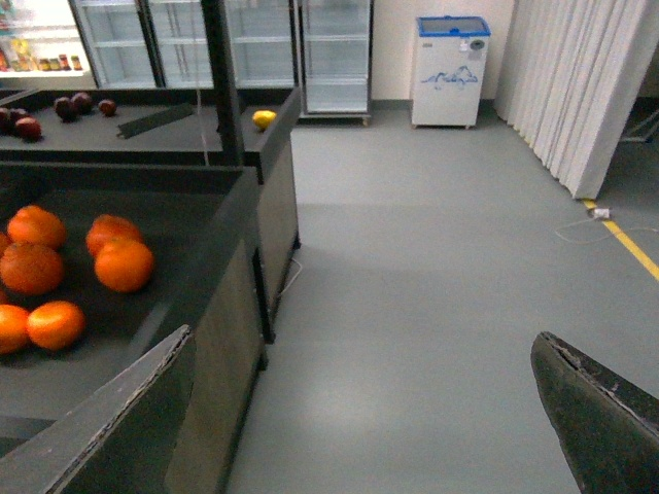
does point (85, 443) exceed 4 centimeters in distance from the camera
Yep

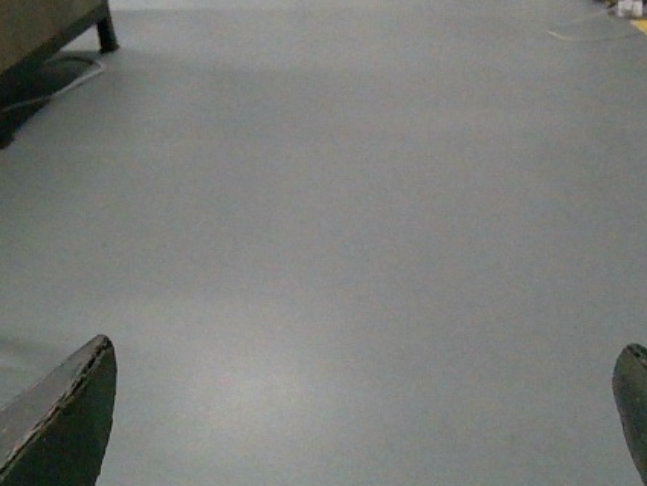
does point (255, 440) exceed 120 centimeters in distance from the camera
Nope

